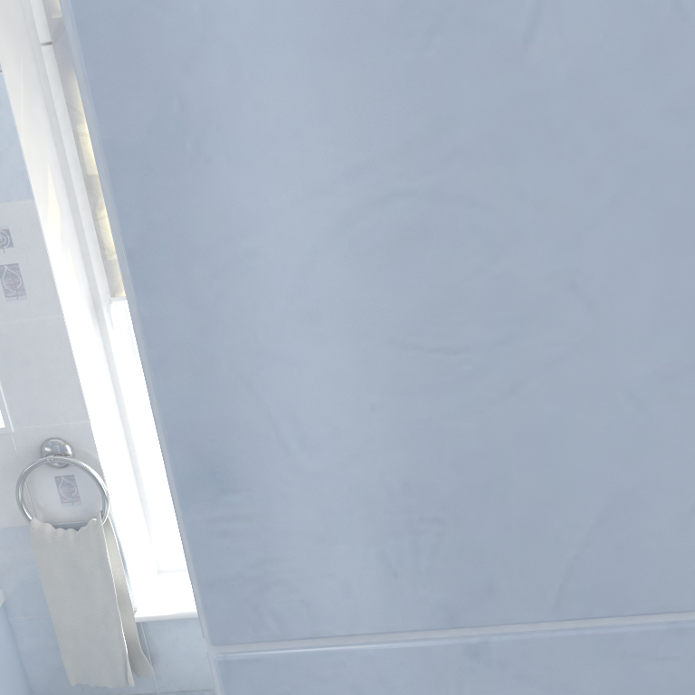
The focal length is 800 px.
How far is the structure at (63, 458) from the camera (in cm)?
246.1
